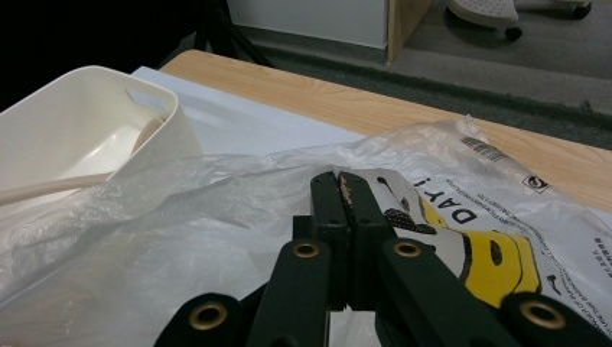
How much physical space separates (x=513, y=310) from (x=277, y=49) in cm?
179.4

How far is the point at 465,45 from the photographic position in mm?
1458

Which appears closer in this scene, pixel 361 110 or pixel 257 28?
pixel 361 110

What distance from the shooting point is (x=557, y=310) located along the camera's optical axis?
2.14 inches

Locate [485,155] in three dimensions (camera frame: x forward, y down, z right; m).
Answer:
(0.303, -0.017, 0.175)

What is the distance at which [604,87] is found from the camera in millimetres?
1159

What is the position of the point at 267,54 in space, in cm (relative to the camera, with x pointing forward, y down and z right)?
(168.5, -64.0, -20.3)

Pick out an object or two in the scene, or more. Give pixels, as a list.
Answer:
- bag (179, 217)

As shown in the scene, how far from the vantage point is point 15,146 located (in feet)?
1.145

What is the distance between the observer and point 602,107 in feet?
3.608

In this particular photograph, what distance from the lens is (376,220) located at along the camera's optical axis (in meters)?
0.079

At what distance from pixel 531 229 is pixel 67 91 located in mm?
502

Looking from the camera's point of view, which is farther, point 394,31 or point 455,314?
point 394,31

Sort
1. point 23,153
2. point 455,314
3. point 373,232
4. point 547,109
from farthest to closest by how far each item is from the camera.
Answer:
point 547,109
point 23,153
point 373,232
point 455,314

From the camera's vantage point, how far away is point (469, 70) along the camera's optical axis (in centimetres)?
134.9

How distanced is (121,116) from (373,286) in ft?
1.437

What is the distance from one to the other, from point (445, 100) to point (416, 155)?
1.082m

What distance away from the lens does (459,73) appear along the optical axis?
1.346m
